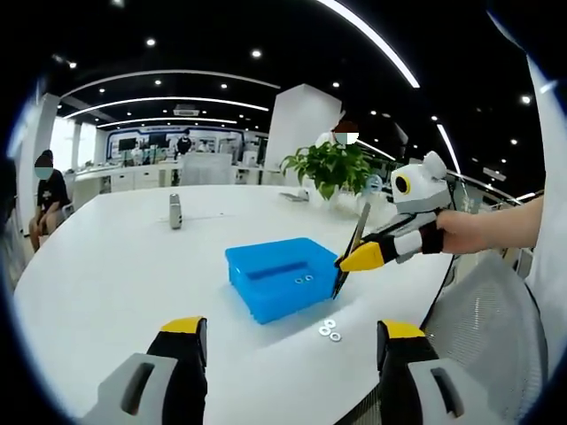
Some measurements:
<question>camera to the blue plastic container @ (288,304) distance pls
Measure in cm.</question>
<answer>Approx. 22.4 centimetres</answer>
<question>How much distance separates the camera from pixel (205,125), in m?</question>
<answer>Approx. 4.184 metres</answer>
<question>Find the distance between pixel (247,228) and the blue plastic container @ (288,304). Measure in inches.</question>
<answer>Approx. 12.4 inches</answer>
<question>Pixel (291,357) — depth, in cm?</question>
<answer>Approx. 17.5 centimetres</answer>
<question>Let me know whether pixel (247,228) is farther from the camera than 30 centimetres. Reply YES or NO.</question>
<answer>YES</answer>
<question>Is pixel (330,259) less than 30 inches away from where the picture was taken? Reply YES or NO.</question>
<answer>YES</answer>
